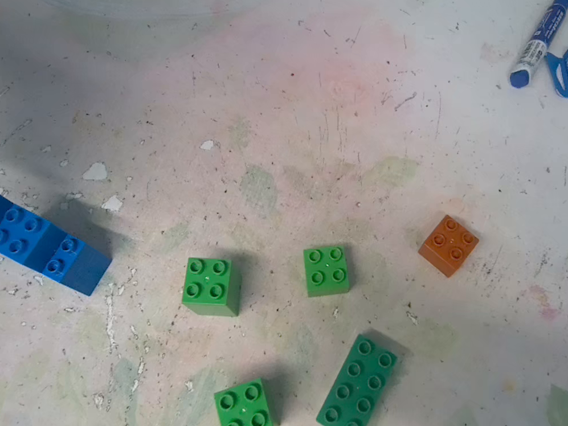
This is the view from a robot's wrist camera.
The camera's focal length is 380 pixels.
In a left-right flipped copy of this picture, which side would the long dark green brick @ <357, 388> be on relative to the orange brick @ <449, 245>, left or right?
right
Sweeping a vertical line from the image's left edge toward its right, would it reach the long dark green brick @ <357, 388> before the orange brick @ <449, 245>?
yes
If pixel rows were numbered from the bottom of the photo upward, which of the orange brick @ <449, 245> or the long dark green brick @ <357, 388> would sit on a lower-numbered row?
the long dark green brick
If this image were a map with north pointing down, which of the long dark green brick @ <357, 388> or the orange brick @ <449, 245> would lie further north?
the long dark green brick
